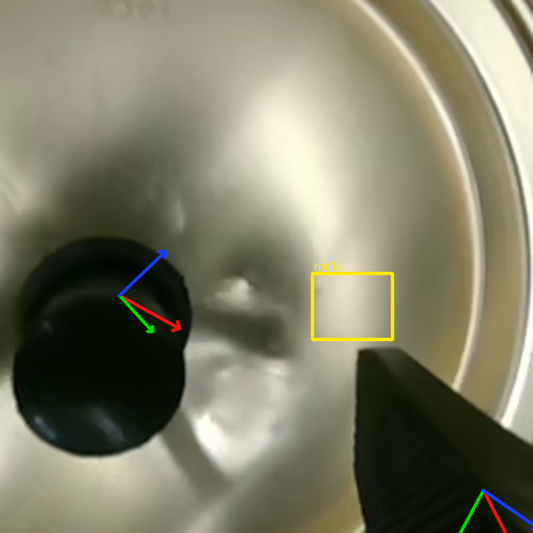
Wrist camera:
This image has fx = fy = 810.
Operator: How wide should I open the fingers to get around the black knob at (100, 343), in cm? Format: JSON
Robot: {"value_cm": 2.3}
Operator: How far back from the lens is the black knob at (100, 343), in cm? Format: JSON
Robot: {"value_cm": 11.1}
